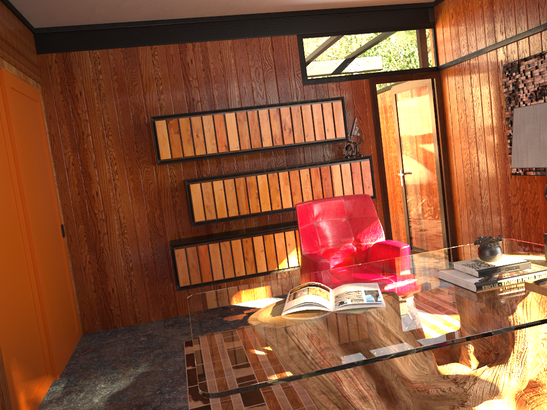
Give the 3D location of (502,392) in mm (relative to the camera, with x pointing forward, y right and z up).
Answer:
(1984, 961, -786)

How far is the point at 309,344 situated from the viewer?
63.7 inches

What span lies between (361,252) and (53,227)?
2.36 m

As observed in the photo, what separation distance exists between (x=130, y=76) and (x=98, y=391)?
251 centimetres

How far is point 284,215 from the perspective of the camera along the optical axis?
4.40 metres

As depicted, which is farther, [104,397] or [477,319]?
[104,397]

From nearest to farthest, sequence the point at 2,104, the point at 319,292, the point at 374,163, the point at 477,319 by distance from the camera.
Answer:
the point at 477,319
the point at 319,292
the point at 2,104
the point at 374,163

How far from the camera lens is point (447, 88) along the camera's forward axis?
4.54m

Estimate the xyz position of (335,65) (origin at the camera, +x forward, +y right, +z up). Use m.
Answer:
(4.43, 0.58, 1.31)

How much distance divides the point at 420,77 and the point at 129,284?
3.34 meters

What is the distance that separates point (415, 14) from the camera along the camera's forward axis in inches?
179

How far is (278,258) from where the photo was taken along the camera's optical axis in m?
4.08

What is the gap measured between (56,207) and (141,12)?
171 cm

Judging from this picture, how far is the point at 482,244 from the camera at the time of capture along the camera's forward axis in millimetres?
2084

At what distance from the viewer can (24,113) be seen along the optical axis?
133 inches

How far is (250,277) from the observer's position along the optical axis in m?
4.06

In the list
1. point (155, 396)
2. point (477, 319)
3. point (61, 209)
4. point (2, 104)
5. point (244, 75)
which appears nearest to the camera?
point (477, 319)

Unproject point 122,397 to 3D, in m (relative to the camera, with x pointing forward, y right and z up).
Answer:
(2.80, -0.89, -1.14)

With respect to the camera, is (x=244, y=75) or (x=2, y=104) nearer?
(x=2, y=104)

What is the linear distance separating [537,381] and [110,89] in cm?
364

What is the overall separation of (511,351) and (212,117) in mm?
2765

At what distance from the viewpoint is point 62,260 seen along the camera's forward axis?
3.81 meters

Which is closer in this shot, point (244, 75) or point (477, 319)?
point (477, 319)
